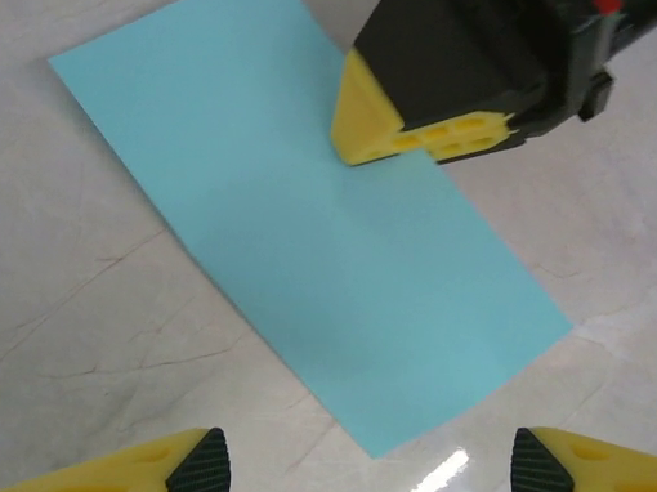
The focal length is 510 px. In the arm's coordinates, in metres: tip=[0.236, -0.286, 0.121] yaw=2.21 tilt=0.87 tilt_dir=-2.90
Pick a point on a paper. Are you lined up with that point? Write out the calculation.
Paper: at (370, 274)
Going straight down, the gripper lands at: (246, 445)
Offset right in the image ≈ 0.041 m
Offset up in the image ≈ 0.065 m
Image right, in the arm's axes = (cos(yaw), sin(yaw)) = (cos(2.21), sin(2.21)) = (-0.597, 0.803)
Image up, in the arm's axes = (-sin(yaw), cos(yaw)) = (-0.803, -0.597)
Move = offset right * image right + offset up * image up = 0.041 * (-0.597, 0.803) + 0.065 * (-0.803, -0.597) = (-0.077, -0.006) m
New position = tip + move = (0.236, -0.286) + (-0.077, -0.006) = (0.159, -0.292) m
Length of the move = sqrt((-0.077)^2 + (-0.006)^2) = 0.077 m
Lined up (within 0.02 m)? 0.077 >= 0.02, so no
